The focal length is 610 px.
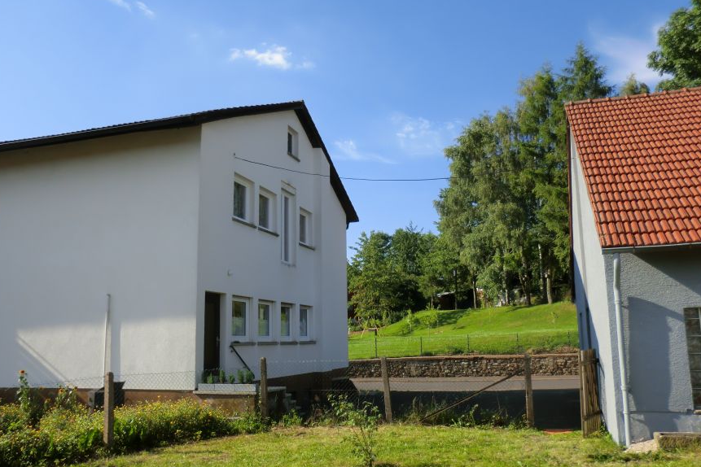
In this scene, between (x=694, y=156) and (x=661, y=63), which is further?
(x=661, y=63)

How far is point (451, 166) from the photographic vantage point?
1821 inches

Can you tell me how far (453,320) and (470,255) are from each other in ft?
22.3

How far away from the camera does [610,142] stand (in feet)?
39.2

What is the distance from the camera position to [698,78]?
970 inches

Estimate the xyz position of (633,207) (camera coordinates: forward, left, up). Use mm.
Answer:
(10021, -4691, 438)

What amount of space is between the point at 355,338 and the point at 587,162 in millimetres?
39939

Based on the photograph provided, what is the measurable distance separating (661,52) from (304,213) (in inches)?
664

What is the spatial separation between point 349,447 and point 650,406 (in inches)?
182

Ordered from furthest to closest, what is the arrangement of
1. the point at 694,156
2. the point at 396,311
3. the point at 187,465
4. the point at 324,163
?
1. the point at 396,311
2. the point at 324,163
3. the point at 694,156
4. the point at 187,465

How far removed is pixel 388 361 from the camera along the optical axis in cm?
2761

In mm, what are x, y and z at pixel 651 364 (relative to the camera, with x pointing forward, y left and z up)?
(9290, -4631, -2009)

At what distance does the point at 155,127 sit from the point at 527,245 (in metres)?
35.3

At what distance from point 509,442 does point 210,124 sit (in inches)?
373

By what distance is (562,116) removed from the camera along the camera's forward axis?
1555 inches

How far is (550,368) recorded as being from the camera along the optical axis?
1106 inches

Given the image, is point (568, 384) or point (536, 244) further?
point (536, 244)

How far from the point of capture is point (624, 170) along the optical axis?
11.0 m

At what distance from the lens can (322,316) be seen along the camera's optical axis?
19.9 metres

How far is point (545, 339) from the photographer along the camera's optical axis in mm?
32594

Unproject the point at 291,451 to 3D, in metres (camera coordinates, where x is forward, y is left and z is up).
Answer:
(9.30, 0.90, -3.34)

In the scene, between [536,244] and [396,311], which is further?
[396,311]

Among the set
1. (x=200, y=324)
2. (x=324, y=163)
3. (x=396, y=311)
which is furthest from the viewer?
(x=396, y=311)
